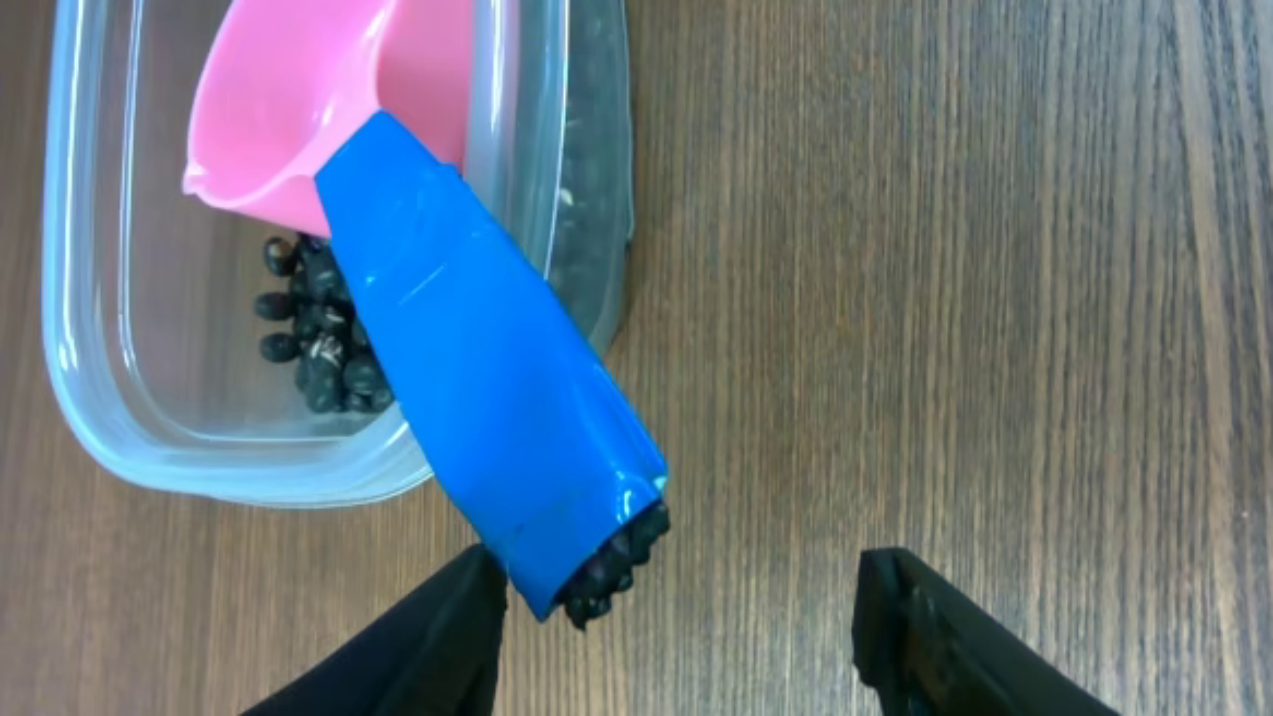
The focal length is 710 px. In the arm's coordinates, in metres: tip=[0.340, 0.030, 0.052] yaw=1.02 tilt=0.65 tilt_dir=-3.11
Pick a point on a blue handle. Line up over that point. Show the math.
Blue handle: at (540, 452)
Spot straight below the gripper: (806, 509)
Gap right in the picture ≈ -0.007 m
Gap up in the picture ≈ 0.018 m
Picture right, in the arm's axes = (cos(yaw), sin(yaw)) = (cos(1.02), sin(1.02)) = (0.523, 0.852)
Picture up, in the arm's axes = (-sin(yaw), cos(yaw)) = (-0.852, 0.523)
Move = gap right · picture right + gap up · picture up = -0.007 · (0.523, 0.852) + 0.018 · (-0.852, 0.523) = (-0.019, 0.003) m
Goal = tip + move = (0.340, 0.030) + (-0.019, 0.003) = (0.321, 0.033) m
Distance to move = √((-0.019)² + 0.003²) = 0.019 m
Lined up to begin with (within 0.02 m)? 0.019 < 0.02, so yes
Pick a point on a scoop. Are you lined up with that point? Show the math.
Scoop: at (341, 42)
Spot straight below the gripper: (806, 509)
Gap right in the picture ≈ -0.088 m
Gap up in the picture ≈ 0.100 m
Picture right, in the arm's axes = (cos(yaw), sin(yaw)) = (cos(1.02), sin(1.02)) = (0.523, 0.852)
Picture up, in the arm's axes = (-sin(yaw), cos(yaw)) = (-0.852, 0.523)
Move = gap right · picture right + gap up · picture up = -0.088 · (0.523, 0.852) + 0.100 · (-0.852, 0.523) = (-0.131, -0.023) m
Goal = tip + move = (0.340, 0.030) + (-0.131, -0.023) = (0.209, 0.007) m
Distance to move = √((-0.131)² + (-0.023)²) = 0.133 m
Lined up (within 0.02 m)? 0.133 ≥ 0.02, so no
